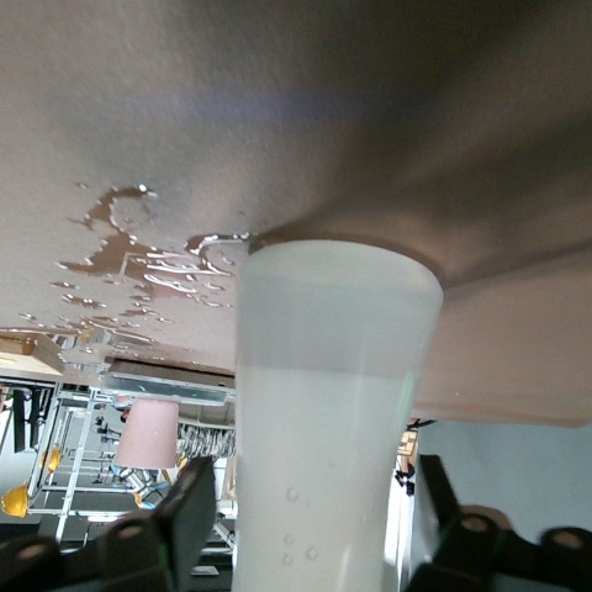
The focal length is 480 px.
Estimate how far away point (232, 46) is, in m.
0.071
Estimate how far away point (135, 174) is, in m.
0.114
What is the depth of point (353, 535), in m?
0.129
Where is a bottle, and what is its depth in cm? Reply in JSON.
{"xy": [327, 408], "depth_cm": 13.0}
